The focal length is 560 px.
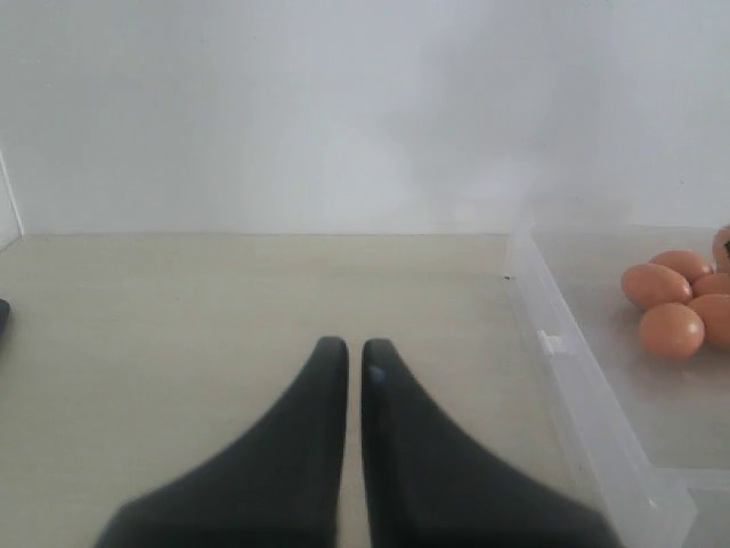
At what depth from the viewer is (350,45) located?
43.1 centimetres

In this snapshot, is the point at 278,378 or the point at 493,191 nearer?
the point at 278,378

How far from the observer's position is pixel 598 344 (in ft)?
1.158

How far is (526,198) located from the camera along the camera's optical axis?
1.595ft

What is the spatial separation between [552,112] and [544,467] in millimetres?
289

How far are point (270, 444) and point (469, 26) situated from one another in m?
0.408

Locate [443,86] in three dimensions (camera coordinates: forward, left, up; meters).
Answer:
(0.443, -0.063, 0.128)

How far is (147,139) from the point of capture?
0.471m

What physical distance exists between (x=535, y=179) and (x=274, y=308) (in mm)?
247

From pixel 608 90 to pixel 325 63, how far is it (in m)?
0.222

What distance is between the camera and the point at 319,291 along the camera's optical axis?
0.413 metres

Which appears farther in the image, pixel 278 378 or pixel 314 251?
pixel 314 251

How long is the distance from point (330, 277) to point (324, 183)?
0.095 m

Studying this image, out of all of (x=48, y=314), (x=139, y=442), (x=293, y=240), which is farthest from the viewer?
(x=293, y=240)

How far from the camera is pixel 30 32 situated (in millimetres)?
435

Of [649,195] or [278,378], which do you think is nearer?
[278,378]

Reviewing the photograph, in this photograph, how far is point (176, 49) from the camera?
0.436 m

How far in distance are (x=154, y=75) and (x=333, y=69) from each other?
0.142 metres

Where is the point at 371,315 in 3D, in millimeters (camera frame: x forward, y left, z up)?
(382, -6, -46)

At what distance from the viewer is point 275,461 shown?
0.227 feet

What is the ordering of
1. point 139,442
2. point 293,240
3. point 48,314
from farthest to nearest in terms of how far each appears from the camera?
1. point 293,240
2. point 48,314
3. point 139,442

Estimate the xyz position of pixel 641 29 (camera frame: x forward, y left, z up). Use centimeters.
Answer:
(42.1, -20.7, 16.3)

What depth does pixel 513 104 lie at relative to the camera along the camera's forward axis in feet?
1.472
